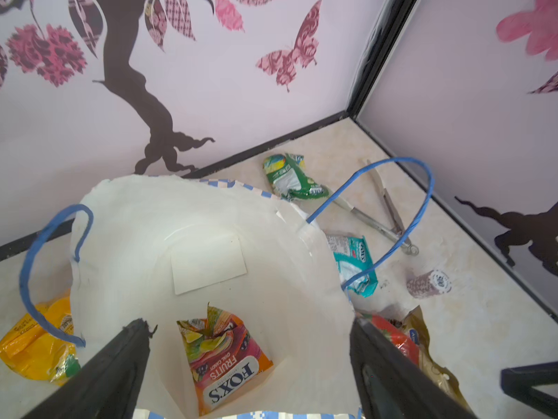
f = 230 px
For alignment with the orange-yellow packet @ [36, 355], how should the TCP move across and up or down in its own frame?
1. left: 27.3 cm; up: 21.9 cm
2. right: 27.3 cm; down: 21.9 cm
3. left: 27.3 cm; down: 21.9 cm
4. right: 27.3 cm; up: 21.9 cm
3. left: 27.3 cm; down: 21.9 cm
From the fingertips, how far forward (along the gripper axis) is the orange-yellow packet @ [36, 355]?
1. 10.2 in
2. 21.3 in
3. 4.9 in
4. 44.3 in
3. 4.9 in
